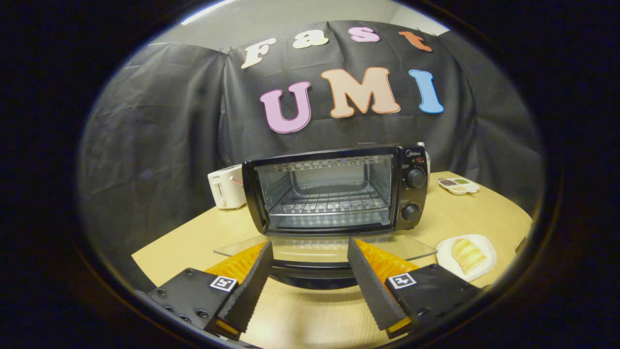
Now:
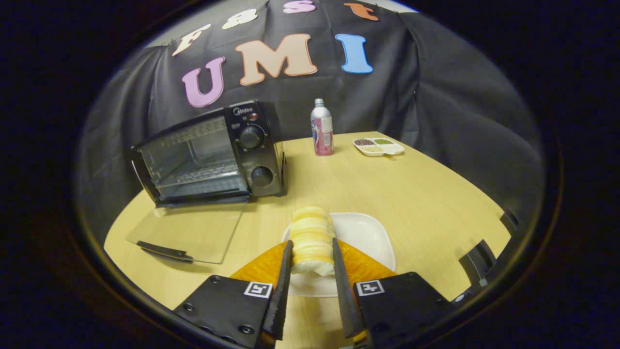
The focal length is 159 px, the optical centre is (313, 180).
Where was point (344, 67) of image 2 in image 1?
[421, 106]
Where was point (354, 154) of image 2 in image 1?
[443, 193]
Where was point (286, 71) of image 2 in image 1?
[374, 107]
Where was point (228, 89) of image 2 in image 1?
[315, 119]
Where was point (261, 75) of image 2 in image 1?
[351, 109]
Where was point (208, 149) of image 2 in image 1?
[315, 179]
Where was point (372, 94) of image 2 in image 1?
[445, 134]
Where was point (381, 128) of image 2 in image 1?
[452, 168]
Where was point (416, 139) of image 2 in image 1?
[477, 176]
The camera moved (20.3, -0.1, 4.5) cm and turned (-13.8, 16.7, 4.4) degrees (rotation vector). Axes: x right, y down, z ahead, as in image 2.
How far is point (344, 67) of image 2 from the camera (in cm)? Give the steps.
Match in image 1: (421, 106)
Lens distortion: too large to triangulate
Depth ≈ 55.5 cm
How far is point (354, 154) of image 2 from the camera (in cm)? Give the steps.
Match in image 1: (443, 193)
Lens distortion: too large to triangulate
Depth ≈ 50.4 cm
